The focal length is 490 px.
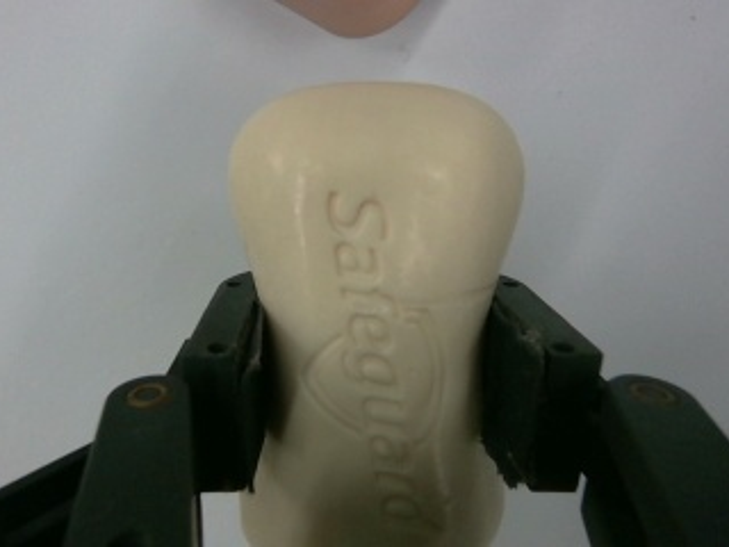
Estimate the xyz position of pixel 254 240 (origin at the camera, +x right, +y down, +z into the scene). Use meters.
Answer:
(-0.019, -0.006, 0.081)

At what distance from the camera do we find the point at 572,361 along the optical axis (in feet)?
0.24

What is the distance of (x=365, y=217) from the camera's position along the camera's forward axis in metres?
0.07

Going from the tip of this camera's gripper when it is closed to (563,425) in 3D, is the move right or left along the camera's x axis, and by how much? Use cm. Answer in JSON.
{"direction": "right", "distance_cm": 2.7}

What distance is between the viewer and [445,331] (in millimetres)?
80

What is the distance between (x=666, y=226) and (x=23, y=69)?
0.759ft

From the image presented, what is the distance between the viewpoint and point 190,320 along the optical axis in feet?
0.56

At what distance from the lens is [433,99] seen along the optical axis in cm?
7.8

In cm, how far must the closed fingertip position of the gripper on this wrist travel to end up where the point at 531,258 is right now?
6.5

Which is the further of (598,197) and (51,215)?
(51,215)

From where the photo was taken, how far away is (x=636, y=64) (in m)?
0.15

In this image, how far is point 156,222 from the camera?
17.2cm

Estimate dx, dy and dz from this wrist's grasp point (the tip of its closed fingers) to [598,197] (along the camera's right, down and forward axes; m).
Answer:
(0.067, -0.029, 0.038)

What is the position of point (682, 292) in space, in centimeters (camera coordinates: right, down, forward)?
(9.1, 0.6, 14.8)

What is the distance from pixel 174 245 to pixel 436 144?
124 millimetres

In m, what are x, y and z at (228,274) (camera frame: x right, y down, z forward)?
(-0.047, 0.000, 0.167)

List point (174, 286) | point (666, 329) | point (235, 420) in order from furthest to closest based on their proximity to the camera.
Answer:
point (174, 286) > point (666, 329) > point (235, 420)

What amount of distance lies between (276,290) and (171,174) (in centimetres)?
11.2

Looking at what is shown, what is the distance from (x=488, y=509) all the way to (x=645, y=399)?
1.49 inches

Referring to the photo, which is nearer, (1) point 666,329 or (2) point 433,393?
(2) point 433,393

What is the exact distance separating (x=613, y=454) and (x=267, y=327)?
0.180ft

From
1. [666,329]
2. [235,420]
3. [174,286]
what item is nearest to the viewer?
[235,420]

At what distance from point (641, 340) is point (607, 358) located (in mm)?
11

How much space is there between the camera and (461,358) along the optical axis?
3.26 inches

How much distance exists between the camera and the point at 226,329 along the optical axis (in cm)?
7.8

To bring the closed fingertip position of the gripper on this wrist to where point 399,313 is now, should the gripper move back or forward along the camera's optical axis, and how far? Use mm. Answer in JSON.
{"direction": "back", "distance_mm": 36}

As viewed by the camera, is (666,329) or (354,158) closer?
(354,158)
